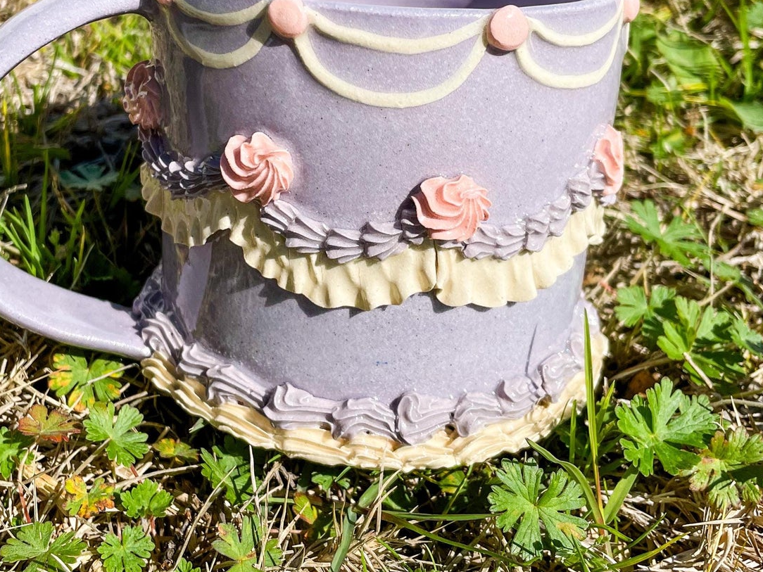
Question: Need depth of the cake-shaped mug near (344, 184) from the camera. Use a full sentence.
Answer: The depth of the cake-shaped mug near (344, 184) is 23.8 cm.

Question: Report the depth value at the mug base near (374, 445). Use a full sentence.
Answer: The distance between the lens and the mug base near (374, 445) is 25.7 cm.

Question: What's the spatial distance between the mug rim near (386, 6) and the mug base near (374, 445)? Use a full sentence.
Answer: The real-world distance between the mug rim near (386, 6) and the mug base near (374, 445) is approximately 8.3 cm.

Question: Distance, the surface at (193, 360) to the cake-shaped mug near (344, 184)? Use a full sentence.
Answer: As the crow flies, the surface at (193, 360) to the cake-shaped mug near (344, 184) is 5.3 cm.

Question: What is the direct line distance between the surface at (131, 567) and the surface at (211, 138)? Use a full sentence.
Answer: The distance separating the surface at (131, 567) and the surface at (211, 138) is roughly 8.3 cm.

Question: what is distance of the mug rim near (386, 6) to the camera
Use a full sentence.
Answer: Measured from the camera, the mug rim near (386, 6) is 24.7 cm away.

